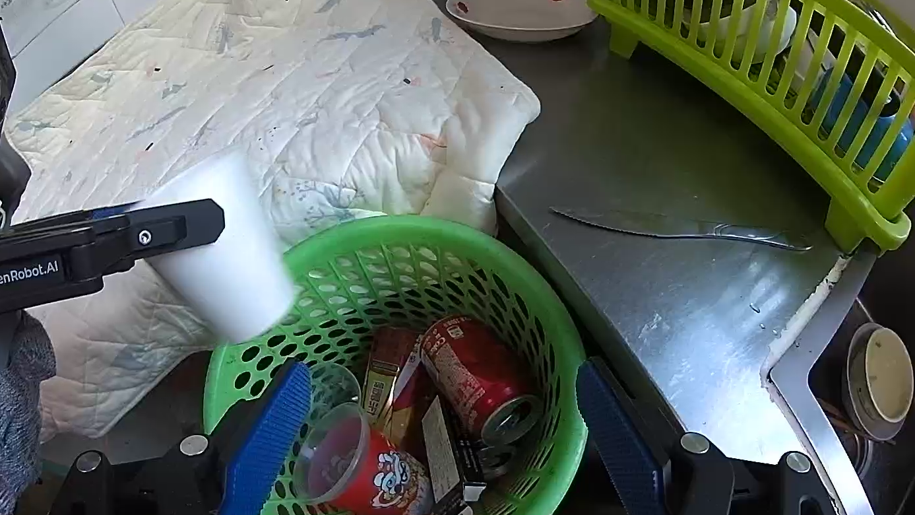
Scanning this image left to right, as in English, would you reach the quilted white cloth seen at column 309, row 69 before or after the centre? Before
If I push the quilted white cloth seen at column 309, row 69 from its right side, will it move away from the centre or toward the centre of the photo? Away from the centre
